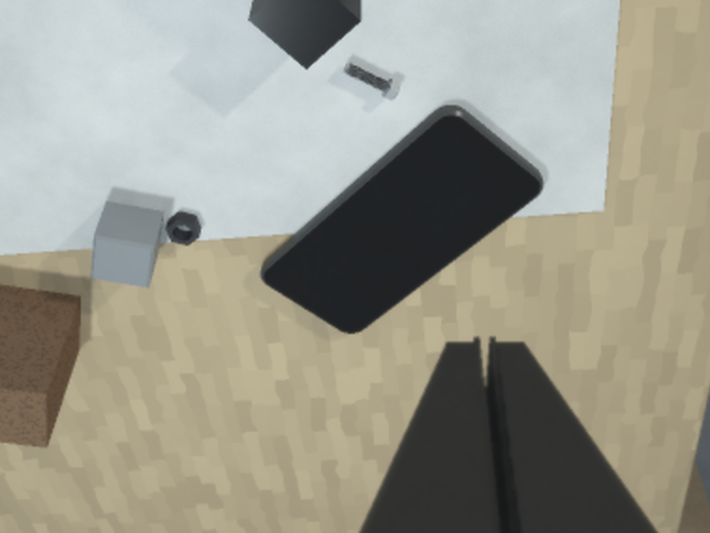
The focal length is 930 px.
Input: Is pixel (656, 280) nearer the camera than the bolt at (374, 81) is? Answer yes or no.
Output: no
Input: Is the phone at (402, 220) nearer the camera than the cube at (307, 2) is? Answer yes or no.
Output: no
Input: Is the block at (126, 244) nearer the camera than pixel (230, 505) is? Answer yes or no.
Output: yes
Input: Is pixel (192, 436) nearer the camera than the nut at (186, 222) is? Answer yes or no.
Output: no
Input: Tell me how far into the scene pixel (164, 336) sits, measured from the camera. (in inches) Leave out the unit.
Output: 22.4
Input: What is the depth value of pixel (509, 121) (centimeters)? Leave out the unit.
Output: 45.8
